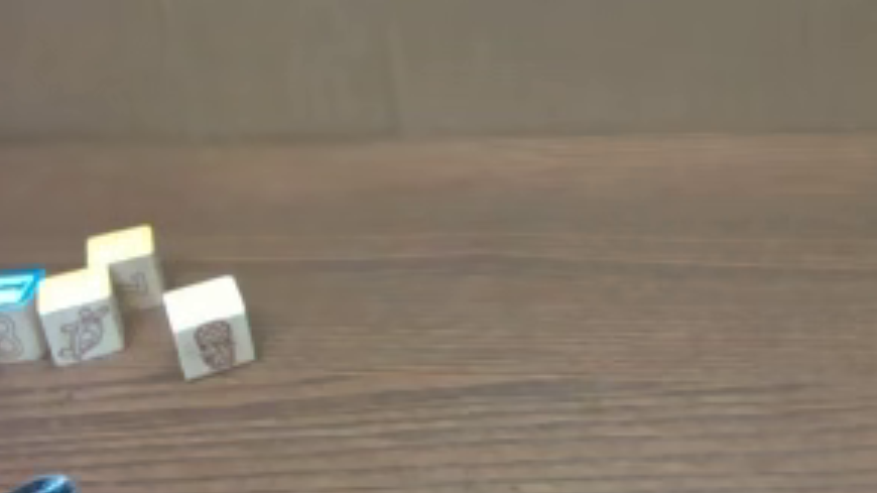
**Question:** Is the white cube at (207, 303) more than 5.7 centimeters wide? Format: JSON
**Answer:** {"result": false}

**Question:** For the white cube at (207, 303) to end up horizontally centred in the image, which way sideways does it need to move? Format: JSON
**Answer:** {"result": "right"}

